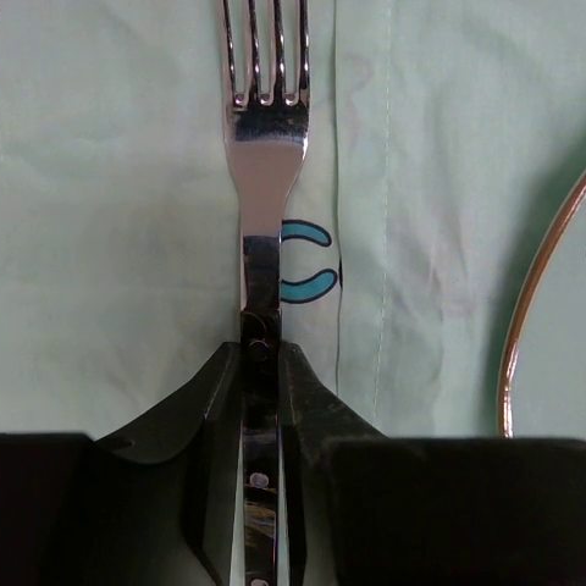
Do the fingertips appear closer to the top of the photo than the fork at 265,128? No.
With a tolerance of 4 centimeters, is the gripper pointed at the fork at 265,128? No
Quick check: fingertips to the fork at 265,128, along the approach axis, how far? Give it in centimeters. Roughly 3.6 centimeters.
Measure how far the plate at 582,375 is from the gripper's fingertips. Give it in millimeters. The gap is 95 millimeters.
